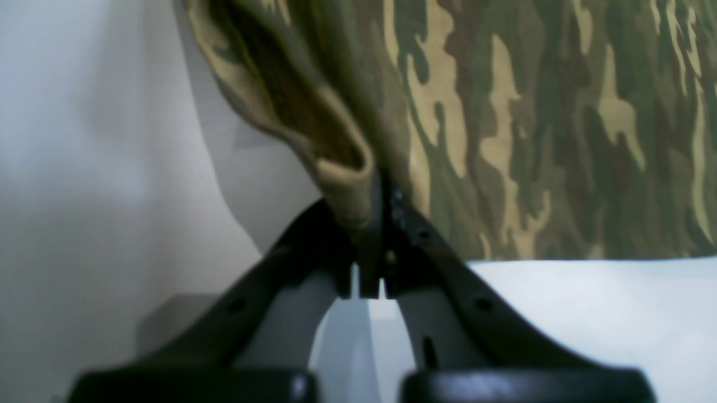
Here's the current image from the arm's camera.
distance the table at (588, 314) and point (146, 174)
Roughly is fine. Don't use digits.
nine inches
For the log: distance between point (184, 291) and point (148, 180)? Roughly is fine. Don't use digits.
two inches
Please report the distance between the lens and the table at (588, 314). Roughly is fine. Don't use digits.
six inches
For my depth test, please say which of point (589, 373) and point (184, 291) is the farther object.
point (184, 291)
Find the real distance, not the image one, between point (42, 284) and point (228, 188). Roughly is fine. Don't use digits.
three inches
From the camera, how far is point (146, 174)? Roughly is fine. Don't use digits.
five inches
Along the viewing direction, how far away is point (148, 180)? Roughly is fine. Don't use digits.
five inches
